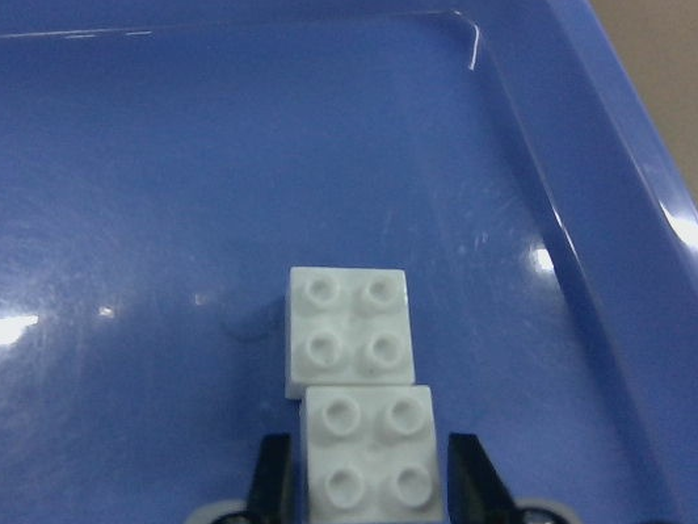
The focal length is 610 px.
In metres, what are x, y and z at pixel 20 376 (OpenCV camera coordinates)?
(-0.088, 0.030, 0.160)

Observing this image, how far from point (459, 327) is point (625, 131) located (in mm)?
79

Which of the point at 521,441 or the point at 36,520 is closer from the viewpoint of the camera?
the point at 36,520

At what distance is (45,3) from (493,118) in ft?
0.531

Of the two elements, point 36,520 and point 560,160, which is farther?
point 560,160

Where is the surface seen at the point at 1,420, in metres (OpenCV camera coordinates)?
(-0.089, 0.041, 0.154)

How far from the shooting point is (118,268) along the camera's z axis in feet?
0.579

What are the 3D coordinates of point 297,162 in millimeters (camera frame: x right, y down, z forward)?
(-17, -33, 202)

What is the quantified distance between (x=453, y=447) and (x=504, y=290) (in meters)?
0.059

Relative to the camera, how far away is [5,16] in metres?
0.201

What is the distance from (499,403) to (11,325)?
0.455ft

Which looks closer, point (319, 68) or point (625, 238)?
point (625, 238)

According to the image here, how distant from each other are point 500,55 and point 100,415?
0.185 m

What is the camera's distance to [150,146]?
0.642 ft

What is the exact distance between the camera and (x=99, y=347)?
0.166 m

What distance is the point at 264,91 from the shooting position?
0.212 metres

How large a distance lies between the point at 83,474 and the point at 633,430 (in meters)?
0.151

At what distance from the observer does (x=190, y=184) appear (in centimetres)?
19.2

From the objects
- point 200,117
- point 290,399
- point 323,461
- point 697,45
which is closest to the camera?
point 323,461

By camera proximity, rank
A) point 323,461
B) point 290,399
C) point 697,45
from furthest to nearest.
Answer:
point 697,45
point 290,399
point 323,461

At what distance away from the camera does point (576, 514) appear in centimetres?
16.5

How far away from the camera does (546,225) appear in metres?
0.205

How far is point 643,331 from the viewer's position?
7.13 inches
